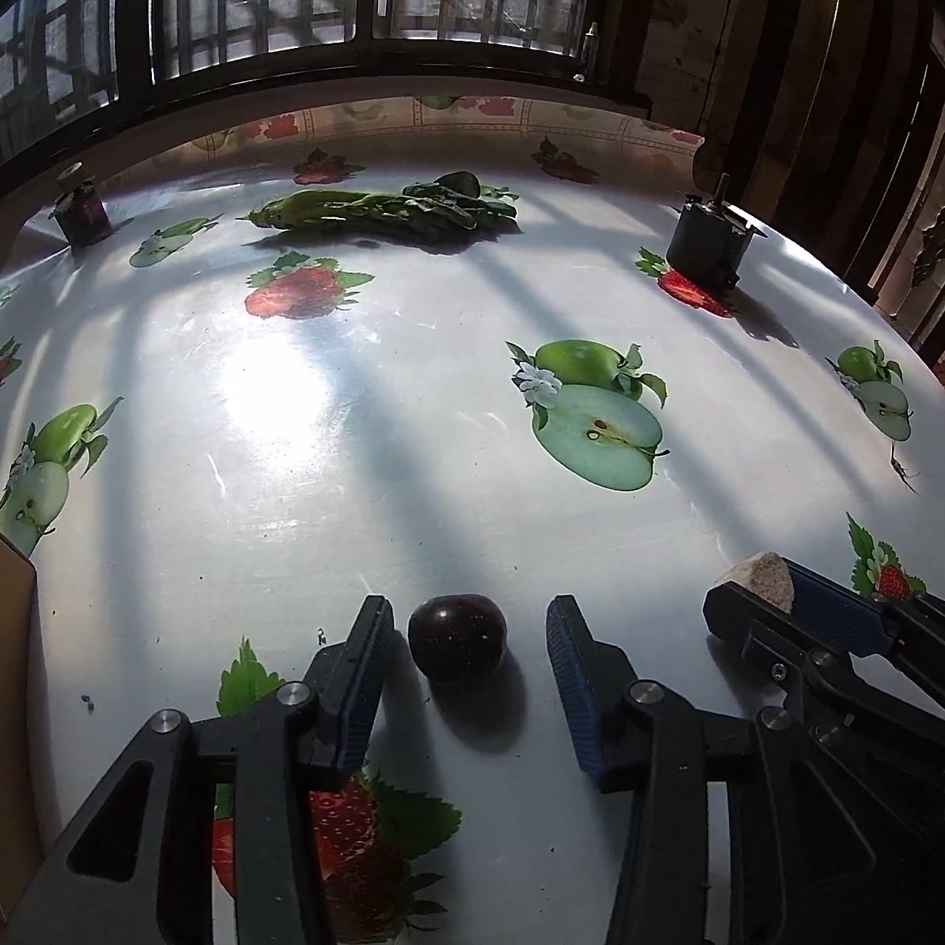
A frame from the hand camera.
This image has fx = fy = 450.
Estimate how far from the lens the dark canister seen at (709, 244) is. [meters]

0.258m

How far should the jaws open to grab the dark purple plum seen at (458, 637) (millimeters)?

25mm

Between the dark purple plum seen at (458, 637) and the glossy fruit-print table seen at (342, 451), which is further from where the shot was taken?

The glossy fruit-print table

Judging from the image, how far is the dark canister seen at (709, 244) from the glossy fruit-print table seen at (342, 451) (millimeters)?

293mm

